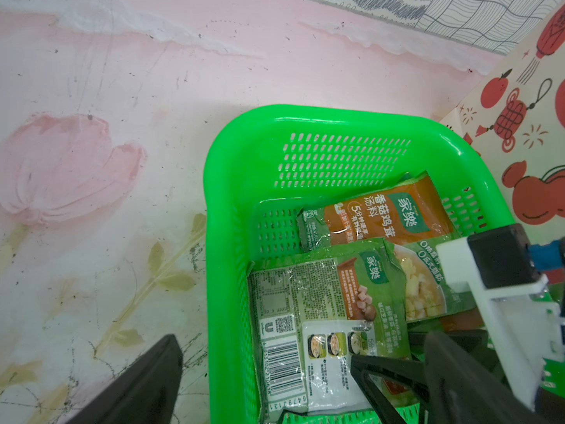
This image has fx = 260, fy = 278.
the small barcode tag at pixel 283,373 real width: 0.03 m
